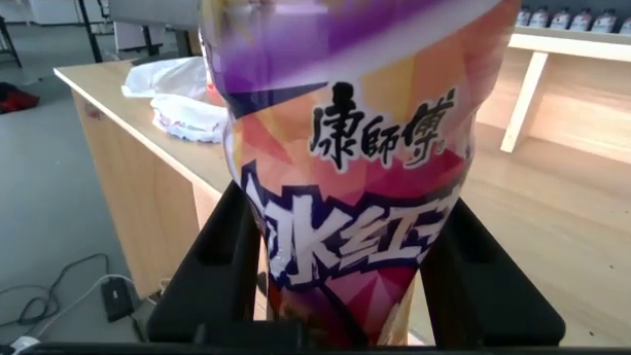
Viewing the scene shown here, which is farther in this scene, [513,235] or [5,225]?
[5,225]

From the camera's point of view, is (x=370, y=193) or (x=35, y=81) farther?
(x=35, y=81)

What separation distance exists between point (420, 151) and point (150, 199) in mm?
1391

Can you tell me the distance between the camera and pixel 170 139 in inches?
21.69

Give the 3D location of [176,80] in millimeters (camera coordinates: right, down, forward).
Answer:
(-288, -200, 691)

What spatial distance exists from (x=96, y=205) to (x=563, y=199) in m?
2.29

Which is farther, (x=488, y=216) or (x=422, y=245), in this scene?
(x=488, y=216)

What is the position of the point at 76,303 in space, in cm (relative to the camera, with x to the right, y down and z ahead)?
(-103.2, 54.4, 143.0)

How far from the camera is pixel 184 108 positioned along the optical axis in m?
0.55

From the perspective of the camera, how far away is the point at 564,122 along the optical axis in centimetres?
54.9

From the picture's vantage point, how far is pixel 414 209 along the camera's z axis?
72 millimetres

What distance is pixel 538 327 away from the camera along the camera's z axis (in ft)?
0.22

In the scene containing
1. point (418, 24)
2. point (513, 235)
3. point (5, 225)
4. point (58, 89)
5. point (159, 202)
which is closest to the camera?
point (418, 24)

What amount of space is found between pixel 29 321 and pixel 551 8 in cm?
248.0

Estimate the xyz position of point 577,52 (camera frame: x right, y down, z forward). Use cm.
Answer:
(34.5, -16.4, 44.3)

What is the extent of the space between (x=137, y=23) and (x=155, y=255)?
2.929 feet

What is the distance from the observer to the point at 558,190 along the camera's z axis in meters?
0.44

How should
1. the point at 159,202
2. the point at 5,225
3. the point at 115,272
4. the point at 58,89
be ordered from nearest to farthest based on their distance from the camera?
1. the point at 159,202
2. the point at 115,272
3. the point at 5,225
4. the point at 58,89

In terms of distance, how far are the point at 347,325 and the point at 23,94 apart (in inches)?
172.14

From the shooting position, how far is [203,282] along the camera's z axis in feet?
0.25

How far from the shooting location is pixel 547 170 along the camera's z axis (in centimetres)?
49.2

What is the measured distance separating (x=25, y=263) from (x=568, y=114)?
7.199ft

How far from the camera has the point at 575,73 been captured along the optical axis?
51.2cm
